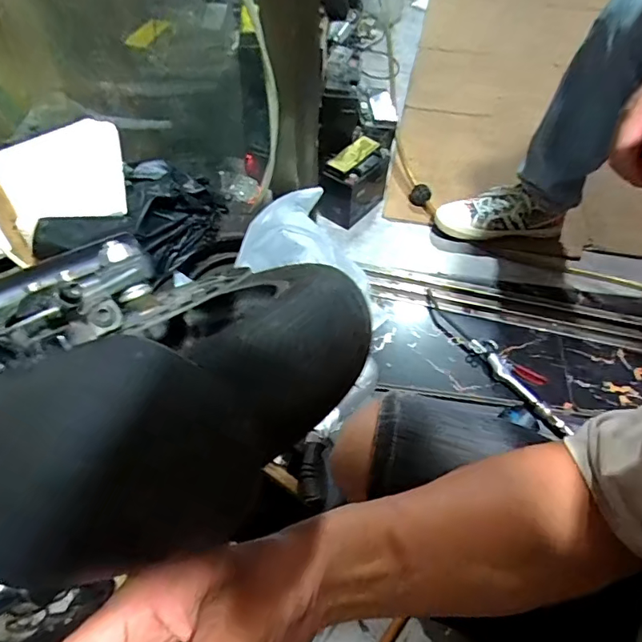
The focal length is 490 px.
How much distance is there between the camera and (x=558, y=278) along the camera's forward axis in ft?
3.189

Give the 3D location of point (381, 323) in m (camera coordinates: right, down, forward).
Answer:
(0.110, 0.004, 0.893)

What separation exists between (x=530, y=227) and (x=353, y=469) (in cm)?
77.7

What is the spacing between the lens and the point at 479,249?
1.019 m

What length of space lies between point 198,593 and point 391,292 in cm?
74.5

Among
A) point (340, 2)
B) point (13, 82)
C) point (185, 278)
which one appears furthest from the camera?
point (340, 2)

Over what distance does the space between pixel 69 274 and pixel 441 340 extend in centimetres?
70.7

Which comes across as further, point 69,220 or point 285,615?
point 69,220

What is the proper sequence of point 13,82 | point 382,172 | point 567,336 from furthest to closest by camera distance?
point 13,82 > point 382,172 > point 567,336

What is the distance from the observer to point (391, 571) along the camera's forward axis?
0.289m

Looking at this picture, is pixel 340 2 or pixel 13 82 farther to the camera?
pixel 340 2

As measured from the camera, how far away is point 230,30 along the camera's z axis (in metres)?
1.145

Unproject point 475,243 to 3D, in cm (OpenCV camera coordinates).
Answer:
(32.2, -16.2, 102.3)

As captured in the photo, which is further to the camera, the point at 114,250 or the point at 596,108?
the point at 596,108

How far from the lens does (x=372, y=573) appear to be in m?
0.286

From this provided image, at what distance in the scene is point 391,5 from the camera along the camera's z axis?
1609 mm

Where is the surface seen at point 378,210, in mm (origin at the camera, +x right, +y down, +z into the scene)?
(126, -243, 1074)

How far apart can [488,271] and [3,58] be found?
44.35 inches

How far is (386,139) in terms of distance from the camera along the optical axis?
46.92 inches

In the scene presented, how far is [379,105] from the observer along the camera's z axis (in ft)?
4.089

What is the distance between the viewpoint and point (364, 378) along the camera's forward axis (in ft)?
2.568

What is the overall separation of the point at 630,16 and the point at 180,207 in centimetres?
68.7

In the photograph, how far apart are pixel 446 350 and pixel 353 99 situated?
513mm
